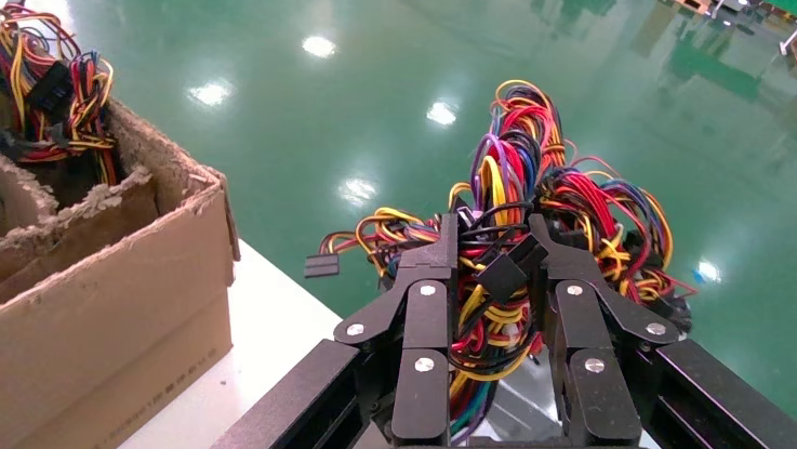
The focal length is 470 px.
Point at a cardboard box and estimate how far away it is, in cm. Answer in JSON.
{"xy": [119, 273], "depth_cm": 33.2}
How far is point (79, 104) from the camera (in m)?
0.384
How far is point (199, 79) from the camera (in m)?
1.889
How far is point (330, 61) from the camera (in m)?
2.267
